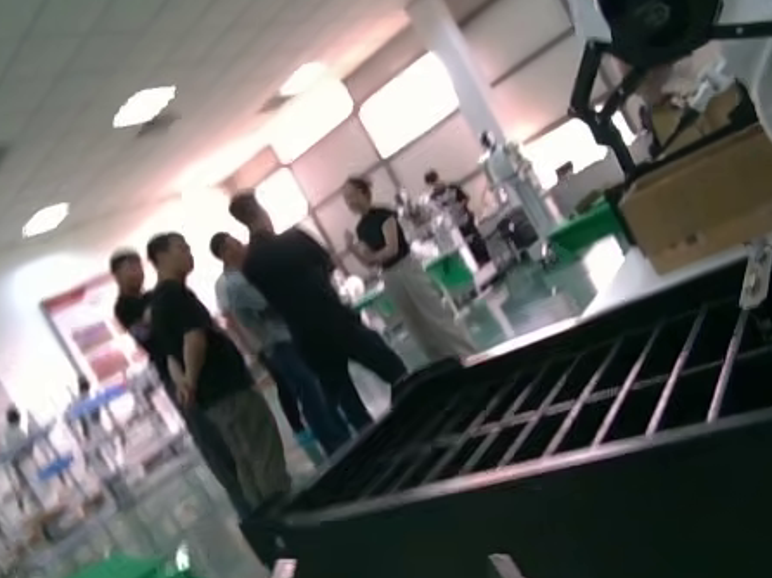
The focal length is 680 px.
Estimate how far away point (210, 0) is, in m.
5.24
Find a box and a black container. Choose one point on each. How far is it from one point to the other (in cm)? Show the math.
Box: at (731, 192), depth ≈ 115.7 cm
Black container: at (684, 457), depth ≈ 34.2 cm
Offset across the image ≈ 57.2 cm
Depth offset = 115.7 - 34.2 = 81.5 cm
Straight-line distance = sqrt(offset across the image^2 + depth offset^2) = sqrt(57.2^2 + 81.5^2) = 99.6 cm
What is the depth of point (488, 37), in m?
7.10
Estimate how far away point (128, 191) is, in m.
7.92
